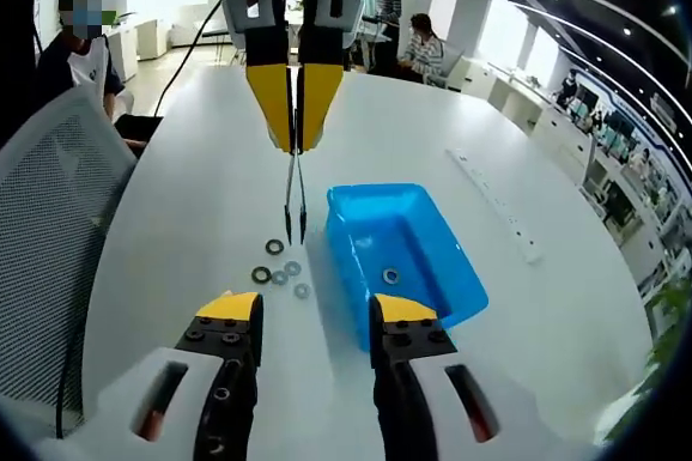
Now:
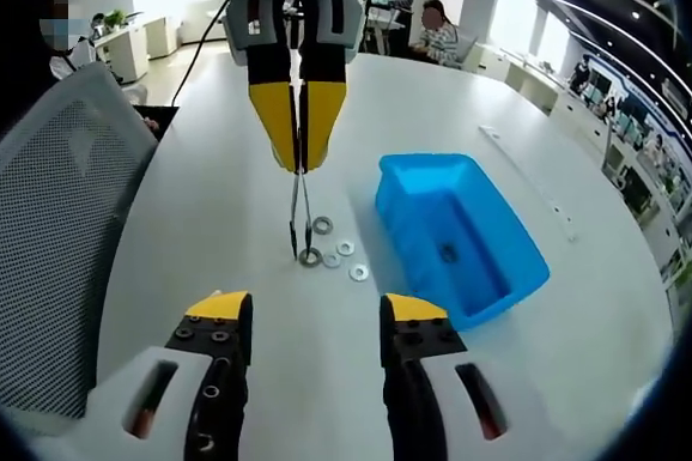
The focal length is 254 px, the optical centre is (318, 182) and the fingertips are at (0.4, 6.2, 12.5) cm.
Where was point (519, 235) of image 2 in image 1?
[460, 261]
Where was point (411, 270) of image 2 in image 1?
[352, 292]
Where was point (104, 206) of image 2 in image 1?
[88, 223]
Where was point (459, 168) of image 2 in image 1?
[409, 196]
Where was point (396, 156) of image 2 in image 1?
[346, 187]
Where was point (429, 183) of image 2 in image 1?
[379, 211]
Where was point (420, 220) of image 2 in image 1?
[367, 247]
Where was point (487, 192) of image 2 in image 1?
[434, 219]
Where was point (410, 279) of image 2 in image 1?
[349, 301]
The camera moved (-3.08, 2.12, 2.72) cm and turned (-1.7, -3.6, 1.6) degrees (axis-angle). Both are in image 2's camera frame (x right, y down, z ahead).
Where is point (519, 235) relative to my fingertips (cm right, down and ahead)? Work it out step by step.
Match in image 1: (460, 261)
Lens distortion: too large to triangulate
Depth by eye ≈ 17.9 cm
Right of the camera ≈ 18.7 cm
Down from the camera ≈ 4.9 cm
Offset = (right, down, depth) - fingertips = (18.7, 4.9, 17.9) - (0.4, 6.2, 12.5) = (18.3, -1.3, 5.4) cm
Would the fingertips close on that exact spot? no
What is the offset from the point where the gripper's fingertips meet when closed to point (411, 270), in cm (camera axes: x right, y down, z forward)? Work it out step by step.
Match in image 1: (352, 292)
Lens distortion: too large to triangulate
Depth by eye ≈ 18.8 cm
Right of the camera ≈ 7.5 cm
Down from the camera ≈ 7.1 cm
Offset = (right, down, depth) - fingertips = (7.5, 7.1, 18.8) - (0.4, 6.2, 12.5) = (7.1, 0.9, 6.3) cm
Would the fingertips close on that exact spot? no
